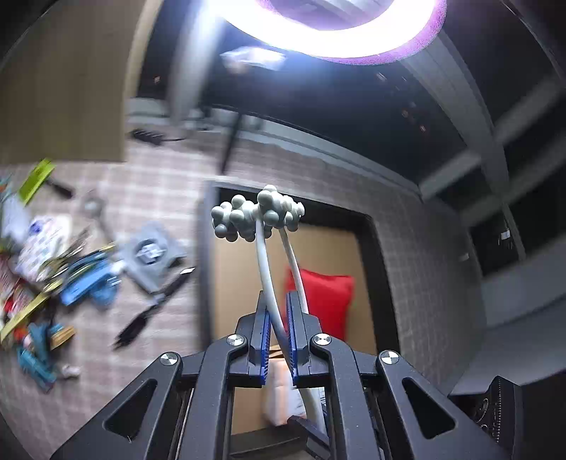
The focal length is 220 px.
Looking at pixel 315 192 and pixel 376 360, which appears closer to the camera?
pixel 376 360

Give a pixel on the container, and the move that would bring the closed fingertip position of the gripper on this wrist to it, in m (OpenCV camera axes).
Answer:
[368,226], offset (0.178, -0.059, 0.286)

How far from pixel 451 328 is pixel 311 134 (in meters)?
0.77

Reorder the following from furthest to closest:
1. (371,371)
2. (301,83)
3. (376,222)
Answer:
(376,222) → (301,83) → (371,371)

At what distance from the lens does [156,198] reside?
10.83 inches

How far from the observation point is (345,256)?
0.40m

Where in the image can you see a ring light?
(339, 32)

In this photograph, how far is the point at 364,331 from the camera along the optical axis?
350mm

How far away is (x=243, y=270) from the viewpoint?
0.29 meters

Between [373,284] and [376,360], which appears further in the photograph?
[373,284]

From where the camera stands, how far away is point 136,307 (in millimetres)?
209

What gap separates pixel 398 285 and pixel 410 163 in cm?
44.1

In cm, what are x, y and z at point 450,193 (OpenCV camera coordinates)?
(87.0, -23.0, 84.7)

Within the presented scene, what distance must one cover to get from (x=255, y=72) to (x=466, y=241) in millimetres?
1451

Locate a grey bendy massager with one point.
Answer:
(260, 244)

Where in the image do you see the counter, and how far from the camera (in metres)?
(159, 170), 0.293 metres

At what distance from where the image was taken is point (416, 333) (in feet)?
1.39

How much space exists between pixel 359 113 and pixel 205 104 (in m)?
0.35

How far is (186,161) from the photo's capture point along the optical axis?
323 millimetres

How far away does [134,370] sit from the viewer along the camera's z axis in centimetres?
17.5

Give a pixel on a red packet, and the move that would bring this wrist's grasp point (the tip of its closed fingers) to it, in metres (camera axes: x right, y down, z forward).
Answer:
(328, 297), offset (0.067, 0.046, 0.157)

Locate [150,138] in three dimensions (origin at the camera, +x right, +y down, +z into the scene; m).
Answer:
(-0.222, -0.171, 0.297)
